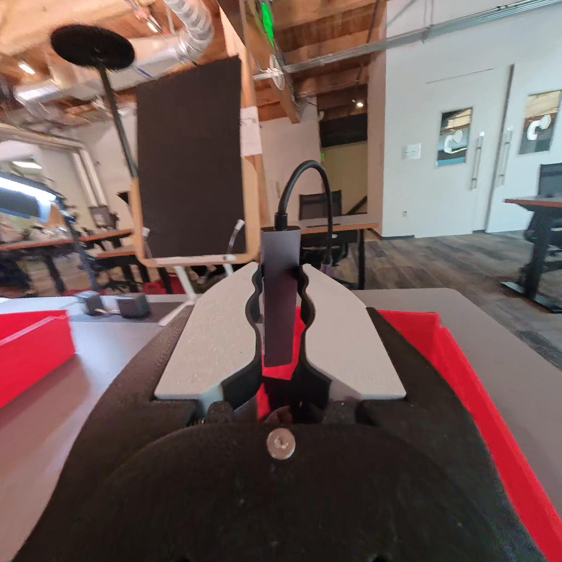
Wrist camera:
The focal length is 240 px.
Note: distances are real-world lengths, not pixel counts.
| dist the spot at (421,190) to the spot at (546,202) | 2.78 meters |
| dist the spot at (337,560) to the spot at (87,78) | 4.54 meters |
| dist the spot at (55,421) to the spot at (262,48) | 4.12 meters |
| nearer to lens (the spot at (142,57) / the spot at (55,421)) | the spot at (55,421) |
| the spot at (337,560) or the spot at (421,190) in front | the spot at (337,560) |
